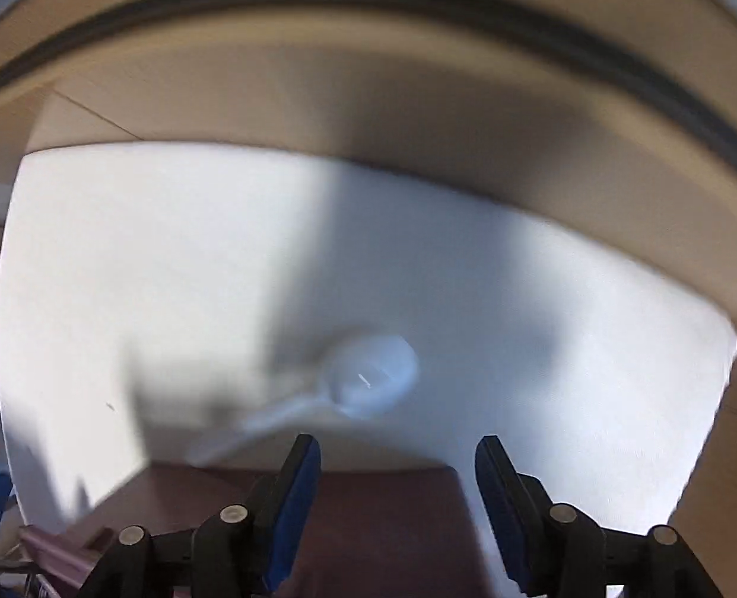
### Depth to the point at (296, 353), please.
around 163 millimeters

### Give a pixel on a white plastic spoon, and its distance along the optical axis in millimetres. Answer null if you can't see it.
(364, 375), 159 millimeters

